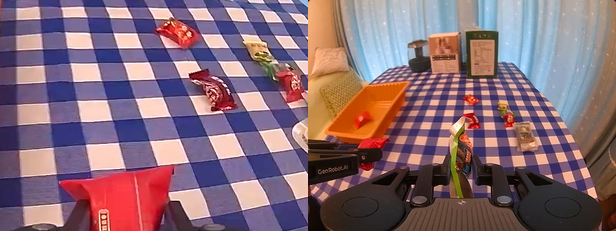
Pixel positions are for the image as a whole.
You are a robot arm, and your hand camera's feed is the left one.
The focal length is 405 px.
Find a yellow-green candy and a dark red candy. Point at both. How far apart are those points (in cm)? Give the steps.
Yellow-green candy: pixel (258, 49), depth ≈ 47.4 cm
Dark red candy: pixel (213, 90), depth ≈ 39.6 cm
Difference across the image ≈ 9.3 cm
Depth difference = 47.4 - 39.6 = 7.8 cm
Distance = √(difference across the image² + depth difference²) = √(9.3² + 7.8²) = 12.1 cm
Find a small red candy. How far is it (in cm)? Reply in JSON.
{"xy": [291, 82], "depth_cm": 42.1}
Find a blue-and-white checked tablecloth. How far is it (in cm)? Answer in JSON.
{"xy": [77, 71], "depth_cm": 40.8}
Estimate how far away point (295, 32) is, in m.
0.54
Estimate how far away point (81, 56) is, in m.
0.43
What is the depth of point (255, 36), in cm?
51.5
